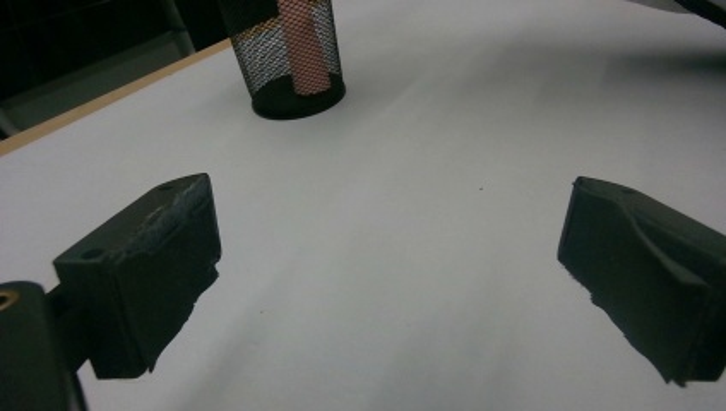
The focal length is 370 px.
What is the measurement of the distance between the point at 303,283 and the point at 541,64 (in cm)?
29.1

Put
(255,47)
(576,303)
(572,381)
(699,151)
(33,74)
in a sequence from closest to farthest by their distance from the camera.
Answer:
(572,381)
(576,303)
(699,151)
(255,47)
(33,74)

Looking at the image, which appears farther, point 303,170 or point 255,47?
point 255,47

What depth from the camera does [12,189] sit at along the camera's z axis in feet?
0.89

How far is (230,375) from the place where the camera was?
147 mm

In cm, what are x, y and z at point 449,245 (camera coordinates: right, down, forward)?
(4.3, 2.0, 18.5)

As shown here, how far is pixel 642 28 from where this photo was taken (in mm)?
367

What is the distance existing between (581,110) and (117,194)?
0.33 meters

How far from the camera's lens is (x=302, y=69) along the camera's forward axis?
0.29m

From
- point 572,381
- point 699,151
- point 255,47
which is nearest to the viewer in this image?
point 572,381

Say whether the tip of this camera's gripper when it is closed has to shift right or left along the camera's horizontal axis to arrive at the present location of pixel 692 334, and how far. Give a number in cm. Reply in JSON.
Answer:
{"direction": "right", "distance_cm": 4.2}

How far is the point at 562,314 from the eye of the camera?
0.493 ft

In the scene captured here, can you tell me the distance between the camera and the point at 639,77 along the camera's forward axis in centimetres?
29.2

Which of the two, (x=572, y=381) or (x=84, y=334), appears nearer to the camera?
(x=84, y=334)

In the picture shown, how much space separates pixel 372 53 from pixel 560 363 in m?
0.34

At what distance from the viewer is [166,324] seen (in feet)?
0.24

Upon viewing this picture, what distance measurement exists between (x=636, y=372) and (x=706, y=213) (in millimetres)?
105

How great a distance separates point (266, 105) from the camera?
30.3 centimetres

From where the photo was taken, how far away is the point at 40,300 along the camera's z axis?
5.8 cm

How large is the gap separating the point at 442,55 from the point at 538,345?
304 millimetres

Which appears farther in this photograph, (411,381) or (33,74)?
(33,74)

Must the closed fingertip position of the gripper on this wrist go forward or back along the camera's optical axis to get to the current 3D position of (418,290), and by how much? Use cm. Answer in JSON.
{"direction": "forward", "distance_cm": 5.6}

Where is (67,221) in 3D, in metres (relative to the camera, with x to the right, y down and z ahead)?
(-0.188, 0.010, 0.235)

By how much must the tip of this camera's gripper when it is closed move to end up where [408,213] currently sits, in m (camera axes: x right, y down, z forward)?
(0.015, 0.002, 0.094)

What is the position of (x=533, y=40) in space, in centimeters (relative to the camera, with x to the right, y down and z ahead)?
(17.2, -16.8, 37.4)

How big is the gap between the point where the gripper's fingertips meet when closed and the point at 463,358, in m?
0.07
